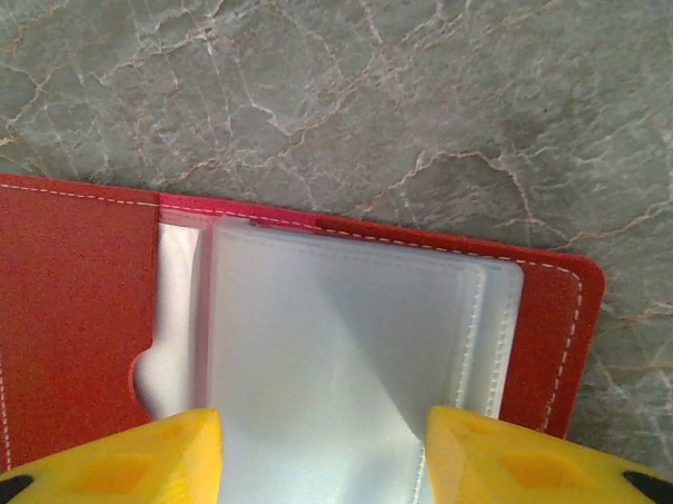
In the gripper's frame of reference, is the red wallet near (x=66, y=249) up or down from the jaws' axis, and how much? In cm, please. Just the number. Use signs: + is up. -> 2.5
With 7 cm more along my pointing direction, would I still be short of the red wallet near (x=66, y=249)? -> no
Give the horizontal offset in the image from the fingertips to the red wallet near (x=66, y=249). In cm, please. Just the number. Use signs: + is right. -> -6.9
